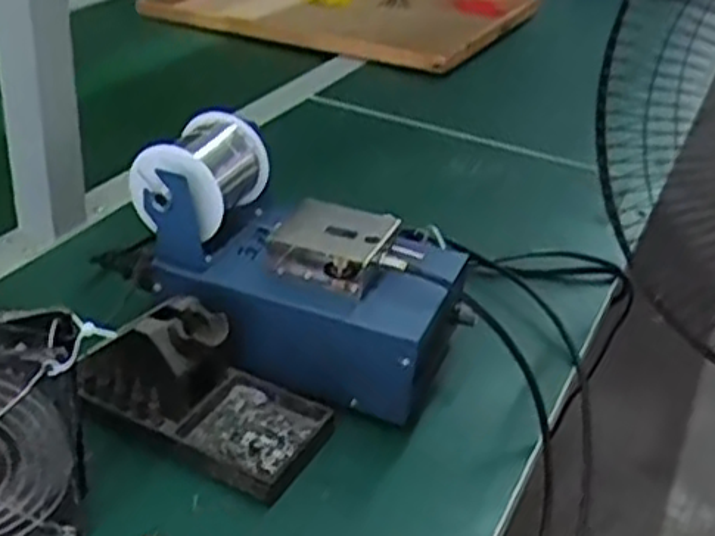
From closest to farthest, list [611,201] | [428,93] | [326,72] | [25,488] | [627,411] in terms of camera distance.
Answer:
[25,488]
[611,201]
[428,93]
[326,72]
[627,411]

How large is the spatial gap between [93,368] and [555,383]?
1.071 ft

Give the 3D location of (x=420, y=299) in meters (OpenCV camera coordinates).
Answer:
(0.038, 0.019, 0.553)

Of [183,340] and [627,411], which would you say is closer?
[183,340]

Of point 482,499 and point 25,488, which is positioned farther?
point 482,499

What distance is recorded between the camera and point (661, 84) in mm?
650

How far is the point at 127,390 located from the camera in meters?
0.519

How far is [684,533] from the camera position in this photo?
1.567 meters

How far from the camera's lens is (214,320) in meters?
0.521

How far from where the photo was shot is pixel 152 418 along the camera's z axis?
0.513m

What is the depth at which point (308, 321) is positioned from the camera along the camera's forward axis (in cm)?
54.2

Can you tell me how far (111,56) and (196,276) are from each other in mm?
891

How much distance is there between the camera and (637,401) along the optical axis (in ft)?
5.371

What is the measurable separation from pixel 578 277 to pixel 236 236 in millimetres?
297

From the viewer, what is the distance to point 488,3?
1.425 m

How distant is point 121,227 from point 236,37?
709mm

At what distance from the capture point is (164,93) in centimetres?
136.2

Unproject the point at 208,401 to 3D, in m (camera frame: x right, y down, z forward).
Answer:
(-0.090, 0.081, 0.545)

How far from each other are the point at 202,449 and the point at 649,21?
1.337ft

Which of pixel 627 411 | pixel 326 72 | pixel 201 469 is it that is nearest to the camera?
pixel 201 469

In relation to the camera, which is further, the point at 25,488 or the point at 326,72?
the point at 326,72

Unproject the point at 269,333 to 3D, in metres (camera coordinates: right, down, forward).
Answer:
(-0.055, 0.041, 0.560)

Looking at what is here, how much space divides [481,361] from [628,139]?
0.682ft
